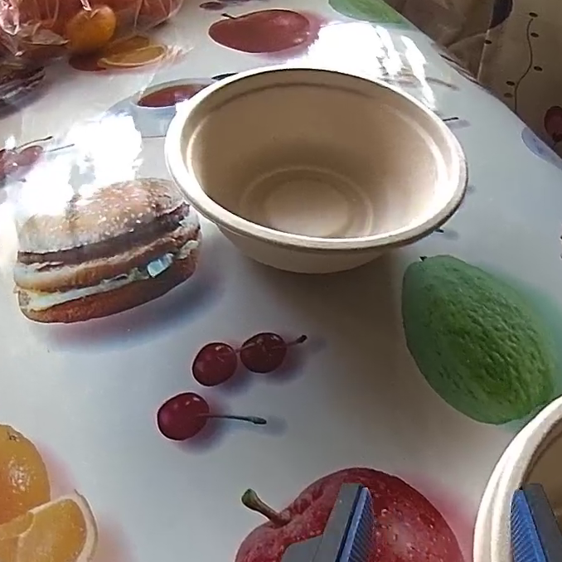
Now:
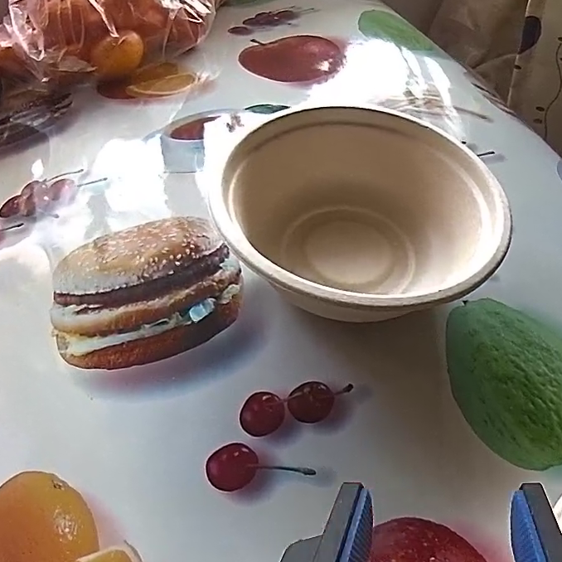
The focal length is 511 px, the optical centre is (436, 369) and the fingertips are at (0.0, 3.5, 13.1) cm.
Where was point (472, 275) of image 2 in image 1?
[425, 222]
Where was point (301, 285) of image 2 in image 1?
[255, 231]
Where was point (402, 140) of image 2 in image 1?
[362, 100]
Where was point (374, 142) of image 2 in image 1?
[334, 102]
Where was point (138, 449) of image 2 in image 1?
[93, 400]
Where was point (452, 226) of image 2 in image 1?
[408, 182]
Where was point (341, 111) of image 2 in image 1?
[302, 73]
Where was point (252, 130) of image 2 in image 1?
[213, 90]
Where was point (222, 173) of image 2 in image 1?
[182, 130]
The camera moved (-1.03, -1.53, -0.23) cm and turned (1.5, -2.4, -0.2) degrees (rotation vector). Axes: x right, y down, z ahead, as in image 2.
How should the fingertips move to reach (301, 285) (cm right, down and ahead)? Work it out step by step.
Same point in image 1: (255, 231)
Lens distortion: too large to triangulate
Estimated depth ≈ 16.9 cm
Right of the camera ≈ -4.6 cm
Down from the camera ≈ -2.9 cm
Offset = (right, down, depth) - fingertips = (-4.6, -2.9, 16.9) - (0.0, 3.5, 13.1) = (-4.6, -6.4, 3.8) cm
Between the fingers? no
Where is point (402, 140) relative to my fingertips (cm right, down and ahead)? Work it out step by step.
Same point in image 1: (362, 100)
Lens distortion: too large to triangulate
Estimated depth ≈ 24.3 cm
Right of the camera ≈ -1.8 cm
Down from the camera ≈ -11.7 cm
Offset = (right, down, depth) - fingertips = (-1.8, -11.7, 24.3) - (0.0, 3.5, 13.1) = (-1.8, -15.2, 11.2) cm
Between the fingers? no
